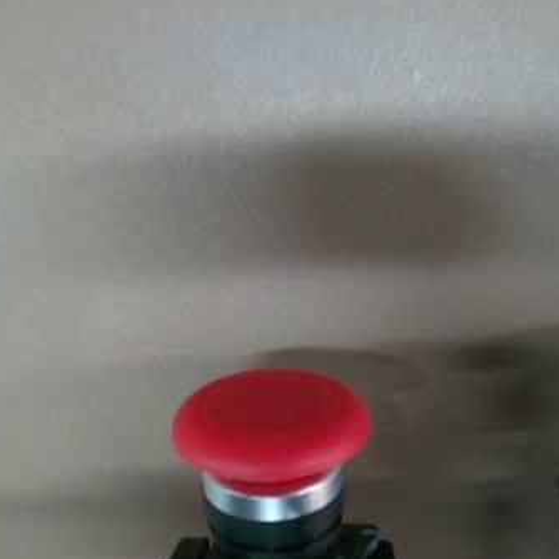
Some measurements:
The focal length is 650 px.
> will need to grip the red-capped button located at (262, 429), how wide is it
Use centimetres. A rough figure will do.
4 centimeters
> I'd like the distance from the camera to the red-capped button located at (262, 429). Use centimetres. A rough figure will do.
12 centimeters
